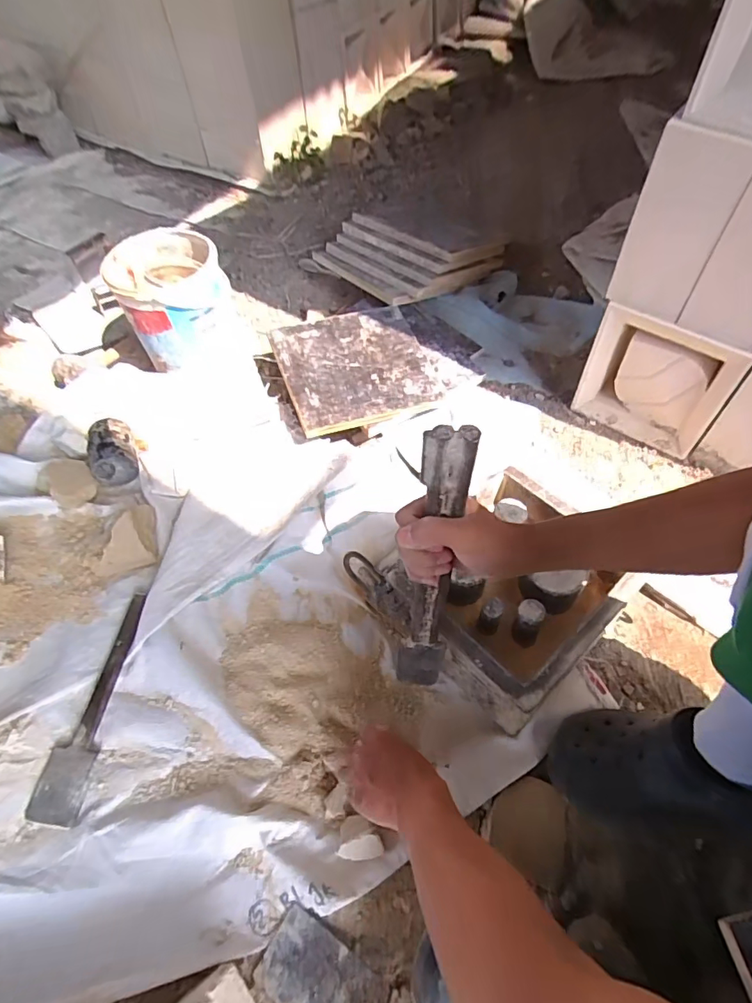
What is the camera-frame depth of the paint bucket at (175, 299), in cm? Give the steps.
Edge pixels: (138, 233), (199, 356)
Physical span across the line of sight ≈ 23.3 cm
Apparent span = sqrt((199 - 138)^2 + (356 - 233)^2) = 137 px
Focal length ≈ 500 px
Distance = focal length * physical span / apparent span = 500 * 23.3 / 137 = 85.0 cm
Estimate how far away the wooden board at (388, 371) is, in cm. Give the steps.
Edge pixels: (286, 393), (476, 346)
Physical span across the line of sight ≈ 34.2 cm
Apparent span = sqrt((476 - 286)^2 + (393 - 346)^2) = 196 px
Distance = focal length * physical span / apparent span = 500 * 34.2 / 196 = 87.2 cm
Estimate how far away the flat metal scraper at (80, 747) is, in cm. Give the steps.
Edge pixels: (135, 593), (61, 827)
Physical span across the line of sight ≈ 30.4 cm
Apparent span = sqrt((135 - 61)^2 + (827 - 593)^2) = 245 px
Distance = focal length * physical span / apparent span = 500 * 30.4 / 245 = 62.0 cm
